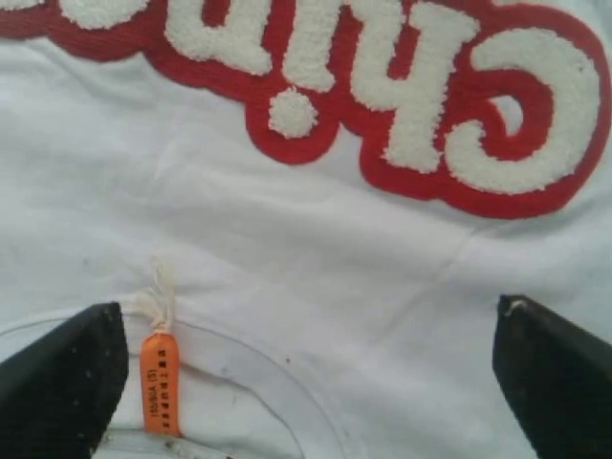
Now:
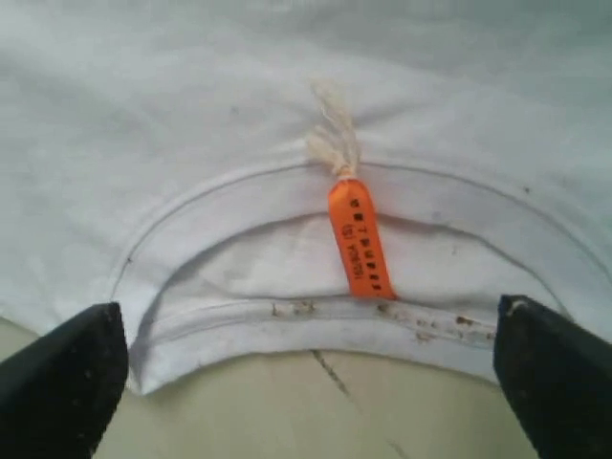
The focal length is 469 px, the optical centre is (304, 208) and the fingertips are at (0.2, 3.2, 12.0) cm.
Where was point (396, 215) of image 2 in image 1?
[195, 366]
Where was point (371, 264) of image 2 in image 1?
[165, 404]
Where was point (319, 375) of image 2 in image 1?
out of view
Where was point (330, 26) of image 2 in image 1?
[173, 220]
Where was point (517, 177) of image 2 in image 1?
[283, 350]
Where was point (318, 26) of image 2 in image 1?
[165, 217]
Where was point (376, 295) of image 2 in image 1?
[164, 432]
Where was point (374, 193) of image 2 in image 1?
[181, 346]
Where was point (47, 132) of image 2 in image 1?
out of view
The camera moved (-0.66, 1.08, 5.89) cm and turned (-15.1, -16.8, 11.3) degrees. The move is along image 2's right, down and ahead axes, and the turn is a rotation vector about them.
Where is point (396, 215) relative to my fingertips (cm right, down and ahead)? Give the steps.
Same point in image 1: (195, 366)
Lens distortion: small
Without the rotation = (195, 366) rotated by (15.1, 16.8, -11.3) degrees = (355, 239)
Shift in x = 355 - 396 = -41 px
Pixels from centre = 355 - 304 = 51 px
Depth = (focal length × move right - pixels from centre × move ahead) / shift = (469 × (-0.66) - 51 × 5.89) / (-41) = (-309.54 - 300.39) / (-41) = -609.93 / (-41) = 14.9 cm
Right of the camera = (x - centre x) × depth / focal length = (396 - 304) × 14.9 / 469 = 2.9 cm
Down from the camera = (y - centre y) × depth / focal length = (215 - 208) × 14.9 / 469 = 0.2 cm
Offset = (right, down, depth) - fingertips = (2.9, 0.2, 14.9) - (0.2, 3.2, 12.0) = (2.7, -3.0, 2.9) cm
Would the fingertips close on that exact spot? no
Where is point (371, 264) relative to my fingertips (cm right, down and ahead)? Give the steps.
Same point in image 1: (165, 404)
Lens distortion: small
Without the rotation = (165, 404) rotated by (15.1, 16.8, -11.3) degrees = (336, 275)
Shift in x = 336 - 371 = -35 px
Pixels from centre = 336 - 304 = 32 px
Depth = (focal length × move right - pixels from centre × move ahead) / shift = (469 × (-0.66) - 32 × 5.89) / (-35) = (-309.54 - 188.48) / (-35) = -498.02 / (-35) = 14.2 cm
Right of the camera = (x - centre x) × depth / focal length = (371 - 304) × 14.2 / 469 = 2.0 cm
Down from the camera = (y - centre y) × depth / focal length = (264 - 208) × 14.2 / 469 = 1.7 cm
Offset = (right, down, depth) - fingertips = (2.0, 1.7, 14.2) - (0.2, 3.2, 12.0) = (1.8, -1.5, 2.2) cm
Would the fingertips close on that exact spot? no
